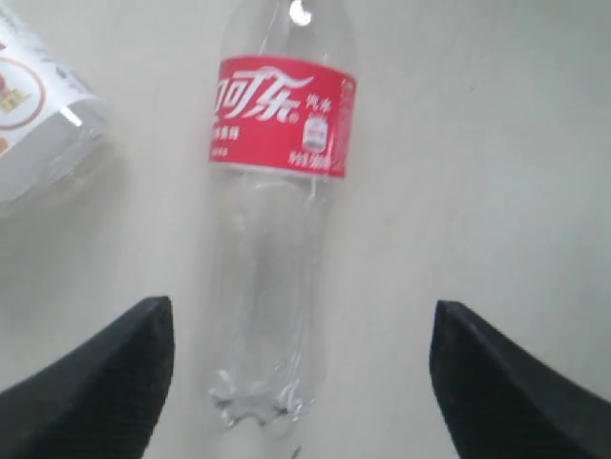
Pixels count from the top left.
Can you tell me which is farther away, point (140,402) or point (22,241)?
point (22,241)

Can you tell me which is farther away, point (142,322) or point (483,226)?
point (483,226)

Can you tell me which is farther away, point (448,407) or point (513,112)?
point (513,112)

Work out how far point (463,129) is from the camera's viewpoint. In centimeters, please.
25.9

Using depth, how far is point (463,129) from point (513,112) (centimeters)?
3.0

What distance separates point (142,322) from point (140,402) (centimeters)?
1.6

How far is point (22,241) from point (483,226) (centimeters)?
23.9

